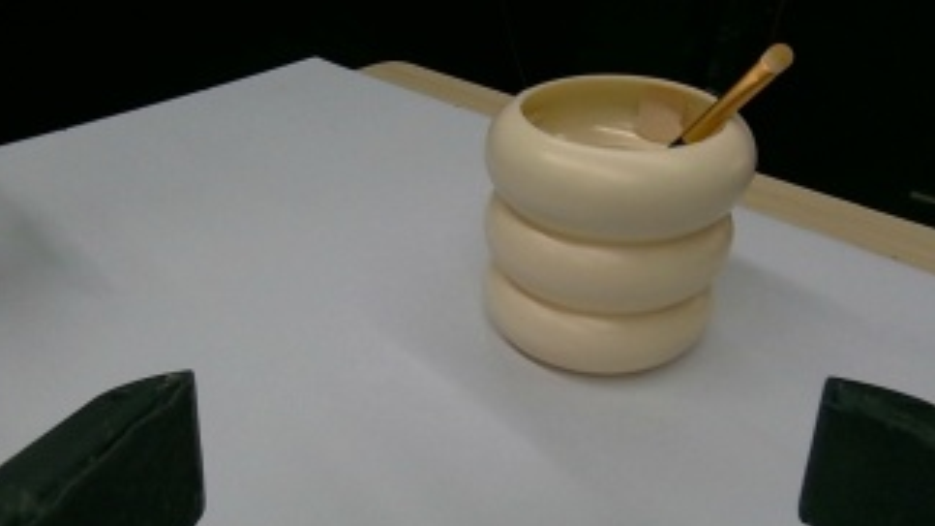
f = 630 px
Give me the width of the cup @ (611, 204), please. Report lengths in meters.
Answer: Probably around 0.096 meters.
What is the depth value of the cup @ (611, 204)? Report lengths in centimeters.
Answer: I'd estimate 21.4 centimeters.
